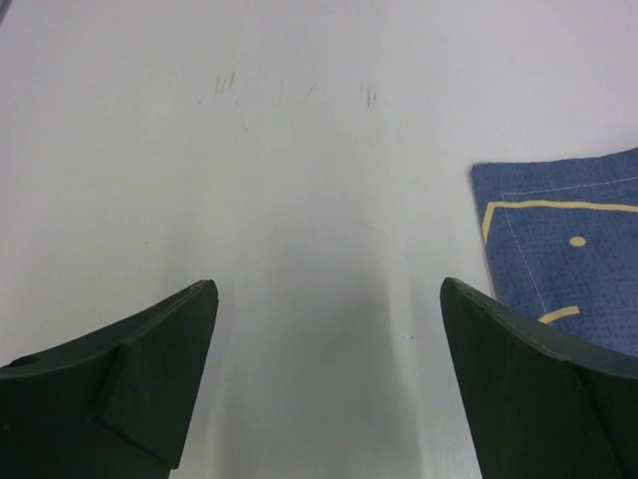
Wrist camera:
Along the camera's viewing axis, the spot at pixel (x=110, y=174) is twenty-two centimetres out.
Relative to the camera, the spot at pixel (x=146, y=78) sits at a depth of twenty-five centimetres.
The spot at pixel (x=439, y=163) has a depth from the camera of twenty-two centimetres.
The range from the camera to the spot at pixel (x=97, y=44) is twenty-six centimetres.
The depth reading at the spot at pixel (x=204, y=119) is twenty-three centimetres.
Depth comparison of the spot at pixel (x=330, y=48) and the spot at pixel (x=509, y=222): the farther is the spot at pixel (x=330, y=48).
